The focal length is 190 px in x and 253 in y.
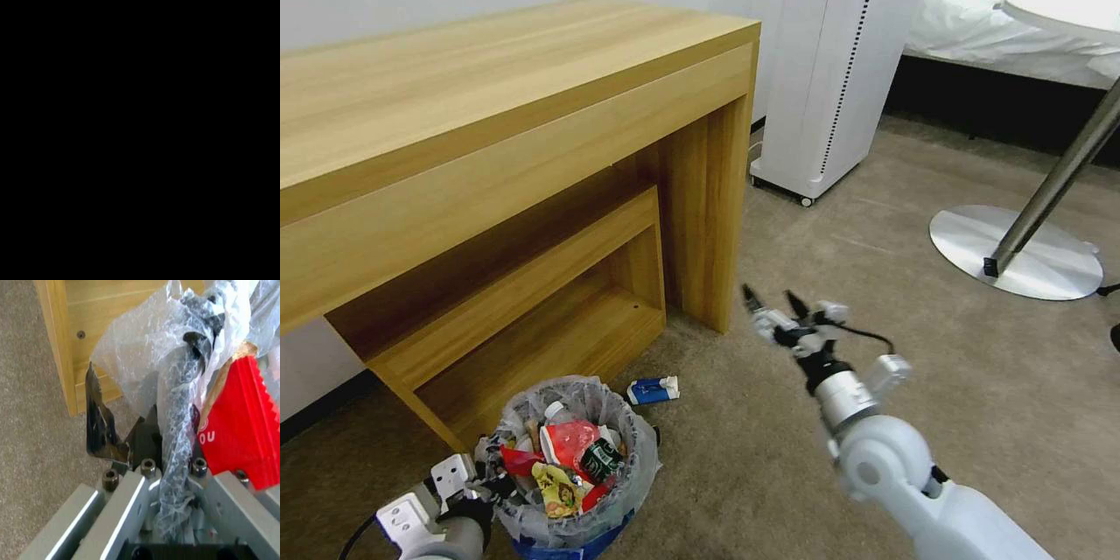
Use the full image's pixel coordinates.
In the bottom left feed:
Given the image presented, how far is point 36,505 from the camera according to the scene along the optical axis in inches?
12.43

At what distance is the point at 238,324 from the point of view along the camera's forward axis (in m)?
0.124

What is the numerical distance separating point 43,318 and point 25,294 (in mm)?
61

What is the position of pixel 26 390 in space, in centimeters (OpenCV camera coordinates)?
(-21.6, -4.3, 36.2)

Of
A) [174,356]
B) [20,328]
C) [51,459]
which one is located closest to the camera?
[174,356]

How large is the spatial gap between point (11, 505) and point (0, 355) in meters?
0.217

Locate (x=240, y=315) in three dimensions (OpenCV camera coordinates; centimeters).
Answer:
(6.7, -5.3, 12.4)

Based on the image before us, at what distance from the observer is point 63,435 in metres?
0.359

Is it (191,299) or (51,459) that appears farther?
(51,459)

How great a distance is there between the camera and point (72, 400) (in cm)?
33.1

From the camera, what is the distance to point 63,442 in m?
0.355

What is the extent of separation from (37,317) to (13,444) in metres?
0.212

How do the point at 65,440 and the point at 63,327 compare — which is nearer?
the point at 63,327

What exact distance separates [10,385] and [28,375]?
0.034m

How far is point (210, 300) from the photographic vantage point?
0.119 metres

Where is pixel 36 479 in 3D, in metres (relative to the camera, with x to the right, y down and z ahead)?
(-0.178, 0.077, 0.327)

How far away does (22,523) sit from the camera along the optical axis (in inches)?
11.96

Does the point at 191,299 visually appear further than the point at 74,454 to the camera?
No

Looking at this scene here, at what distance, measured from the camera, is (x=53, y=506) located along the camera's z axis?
322mm

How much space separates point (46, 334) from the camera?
1.325 feet

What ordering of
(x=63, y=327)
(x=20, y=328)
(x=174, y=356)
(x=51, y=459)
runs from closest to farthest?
1. (x=174, y=356)
2. (x=63, y=327)
3. (x=51, y=459)
4. (x=20, y=328)

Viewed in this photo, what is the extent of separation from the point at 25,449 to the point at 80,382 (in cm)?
14.0

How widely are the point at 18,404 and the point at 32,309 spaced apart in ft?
0.554
